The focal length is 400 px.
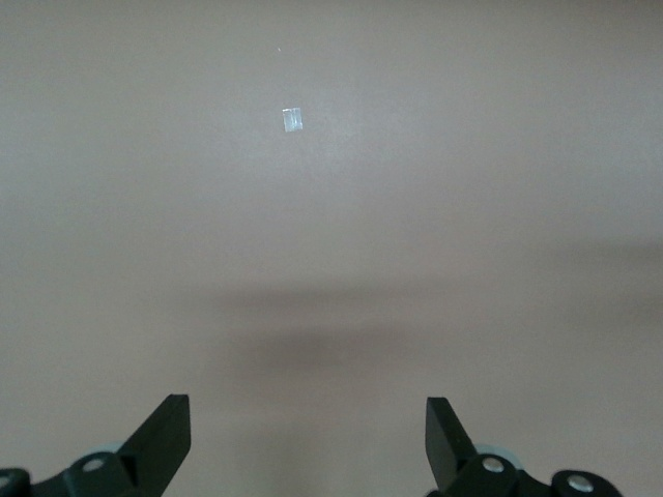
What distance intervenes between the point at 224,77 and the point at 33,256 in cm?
37.3

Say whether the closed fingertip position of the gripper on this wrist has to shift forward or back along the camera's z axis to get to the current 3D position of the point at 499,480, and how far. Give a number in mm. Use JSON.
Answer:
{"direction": "back", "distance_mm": 67}

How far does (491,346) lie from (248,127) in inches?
18.76

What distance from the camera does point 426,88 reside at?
545mm

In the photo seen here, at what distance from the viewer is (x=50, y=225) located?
0.56 m

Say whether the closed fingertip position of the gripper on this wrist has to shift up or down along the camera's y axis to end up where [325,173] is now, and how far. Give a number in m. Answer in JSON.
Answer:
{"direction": "up", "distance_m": 0.173}

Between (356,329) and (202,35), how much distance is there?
0.46 meters

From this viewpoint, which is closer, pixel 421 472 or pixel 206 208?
pixel 206 208

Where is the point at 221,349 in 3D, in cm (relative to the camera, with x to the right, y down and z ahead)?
(-16.9, 14.4, 59.7)

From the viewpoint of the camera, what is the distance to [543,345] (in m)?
0.61

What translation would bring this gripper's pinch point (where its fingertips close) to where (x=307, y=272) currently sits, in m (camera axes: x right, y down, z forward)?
(-0.030, -0.034, 0.417)

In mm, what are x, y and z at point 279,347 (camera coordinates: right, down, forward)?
(-83, 141, 598)

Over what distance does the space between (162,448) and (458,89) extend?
555 millimetres

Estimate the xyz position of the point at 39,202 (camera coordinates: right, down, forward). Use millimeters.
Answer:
(-414, -71, 558)

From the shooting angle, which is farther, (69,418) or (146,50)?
(69,418)

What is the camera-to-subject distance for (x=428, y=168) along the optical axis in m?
0.56

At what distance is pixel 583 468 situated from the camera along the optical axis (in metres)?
0.64

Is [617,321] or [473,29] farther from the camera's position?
[617,321]

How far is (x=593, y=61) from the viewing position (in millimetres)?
544

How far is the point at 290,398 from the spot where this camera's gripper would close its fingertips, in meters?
0.48

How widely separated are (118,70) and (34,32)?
0.11 metres

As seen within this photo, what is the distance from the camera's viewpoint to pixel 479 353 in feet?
1.99

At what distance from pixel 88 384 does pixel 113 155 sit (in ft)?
1.13

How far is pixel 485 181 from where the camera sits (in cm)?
56.6

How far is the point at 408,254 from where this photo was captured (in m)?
0.58
